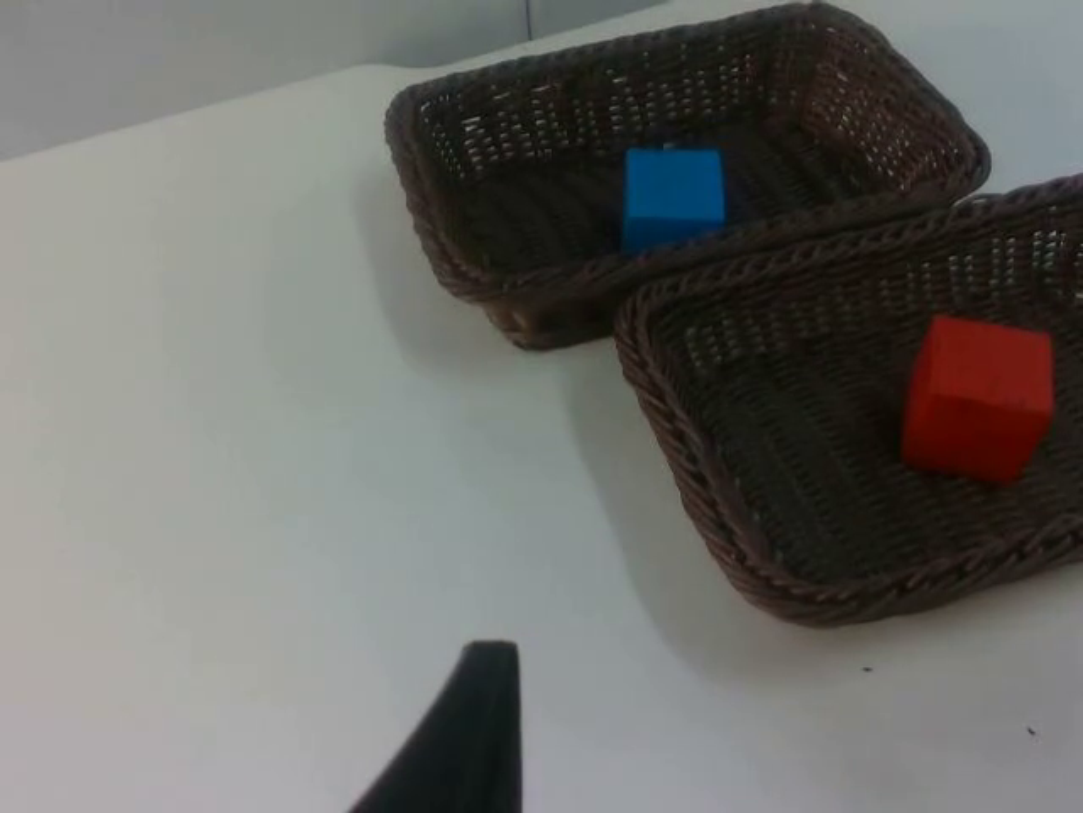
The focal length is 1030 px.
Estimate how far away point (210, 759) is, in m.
0.415
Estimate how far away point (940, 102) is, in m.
0.567
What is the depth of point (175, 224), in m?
0.639
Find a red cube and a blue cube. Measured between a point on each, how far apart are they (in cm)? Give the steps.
Red cube: pixel (975, 398), depth ≈ 43.7 cm
Blue cube: pixel (674, 199), depth ≈ 52.8 cm
Difference across the image ≈ 15.5 cm
Depth difference = 52.8 - 43.7 = 9.1 cm
Distance = √(difference across the image² + depth difference²) = √(15.5² + 9.1²) = 18.0 cm
